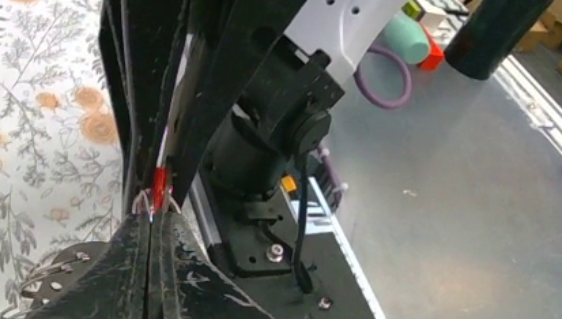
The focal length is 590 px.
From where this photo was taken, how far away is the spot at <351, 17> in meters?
0.412 meters.

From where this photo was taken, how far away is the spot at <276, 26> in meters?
0.159 meters.

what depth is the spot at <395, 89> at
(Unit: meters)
0.752 meters.

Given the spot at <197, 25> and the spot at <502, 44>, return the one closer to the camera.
The spot at <197, 25>.

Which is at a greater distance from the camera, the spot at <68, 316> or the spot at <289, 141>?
The spot at <289, 141>.

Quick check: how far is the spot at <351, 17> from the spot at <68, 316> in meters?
0.364 meters.

